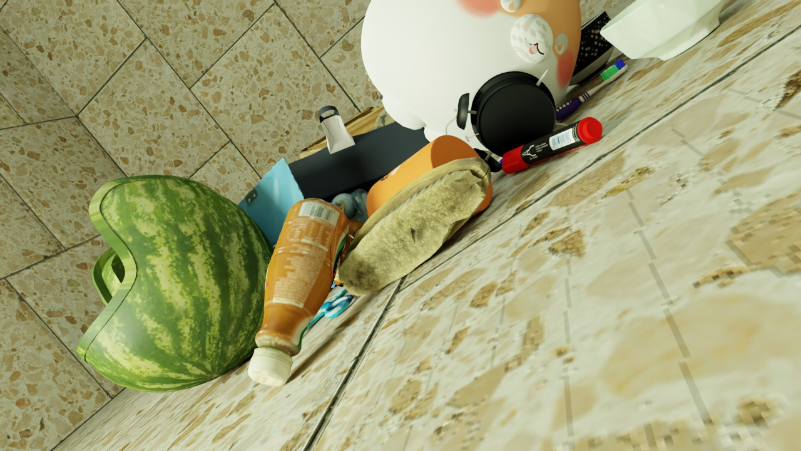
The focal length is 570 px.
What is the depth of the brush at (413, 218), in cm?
49.8
